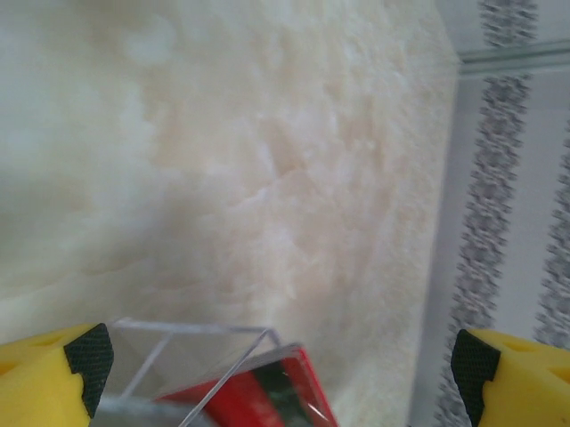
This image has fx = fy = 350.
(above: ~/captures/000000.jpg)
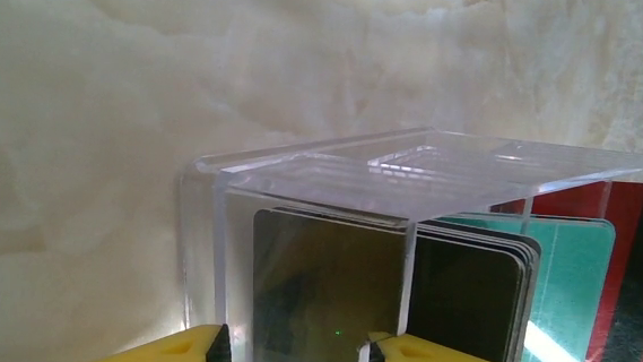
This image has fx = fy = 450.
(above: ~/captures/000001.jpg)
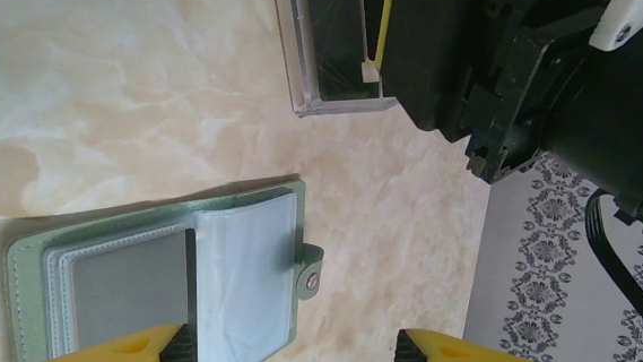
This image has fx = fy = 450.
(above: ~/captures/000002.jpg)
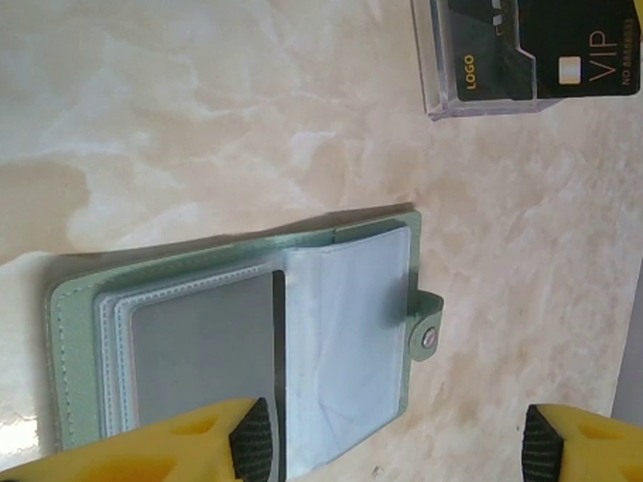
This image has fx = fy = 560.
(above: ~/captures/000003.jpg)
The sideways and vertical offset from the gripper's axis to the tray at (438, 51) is 1.8 cm to the right and 3.3 cm up.
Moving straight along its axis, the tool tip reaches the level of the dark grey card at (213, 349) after 6.8 cm.
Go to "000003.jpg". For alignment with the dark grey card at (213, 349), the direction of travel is left.
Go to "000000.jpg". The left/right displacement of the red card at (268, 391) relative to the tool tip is 0.5 cm to the left.
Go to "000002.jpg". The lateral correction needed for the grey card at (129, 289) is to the left.
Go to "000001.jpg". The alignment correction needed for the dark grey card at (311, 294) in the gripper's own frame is 0.3 cm to the right and 0.7 cm up.
